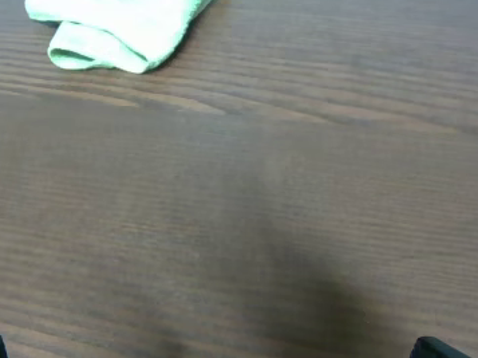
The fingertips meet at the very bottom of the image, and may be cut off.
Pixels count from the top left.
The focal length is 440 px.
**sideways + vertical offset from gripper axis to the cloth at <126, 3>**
60 millimeters to the left and 63 millimeters up

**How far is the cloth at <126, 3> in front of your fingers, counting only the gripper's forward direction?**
~302 millimeters

